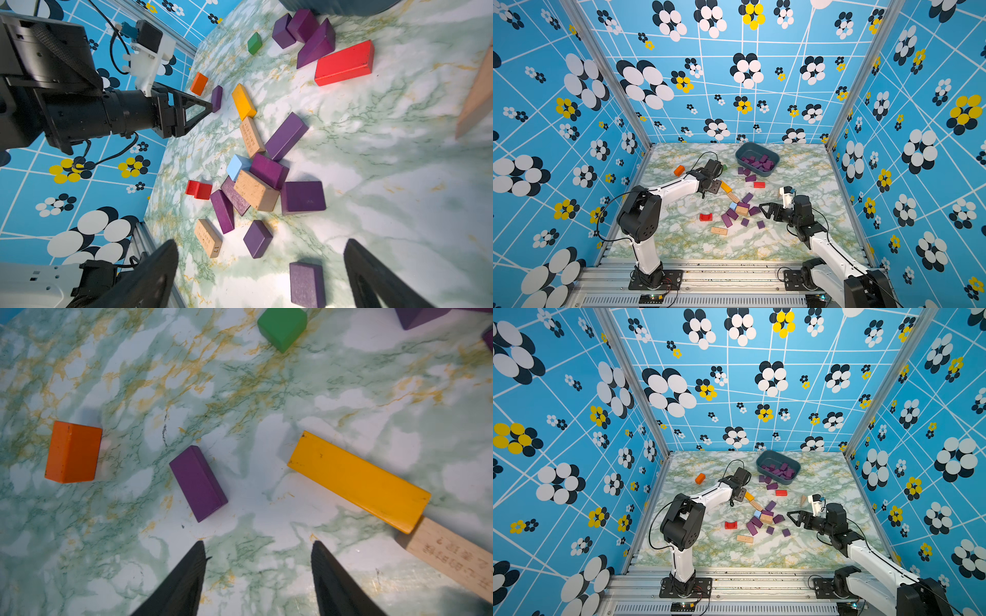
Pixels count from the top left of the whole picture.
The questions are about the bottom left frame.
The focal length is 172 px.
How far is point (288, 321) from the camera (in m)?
0.141
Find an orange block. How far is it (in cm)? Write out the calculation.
Pixel: (73, 452)
Edge pixels: (68, 482), (78, 424)
Apparent size = √((78 - 68)² + (482 - 424)²) = 59 px
True size ≈ 5.9 cm
Depth = focal length × true size / apparent size = 172 × 5.9 / 59 = 17.2 cm
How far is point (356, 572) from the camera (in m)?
0.134
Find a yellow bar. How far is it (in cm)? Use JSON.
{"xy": [359, 480], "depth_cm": 12.2}
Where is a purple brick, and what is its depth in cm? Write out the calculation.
Pixel: (198, 483)
Edge pixels: (181, 453), (213, 512)
Apparent size = √((213 - 181)² + (512 - 453)²) = 67 px
True size ≈ 5.9 cm
Depth = focal length × true size / apparent size = 172 × 5.9 / 67 = 15.1 cm
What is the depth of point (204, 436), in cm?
17.2
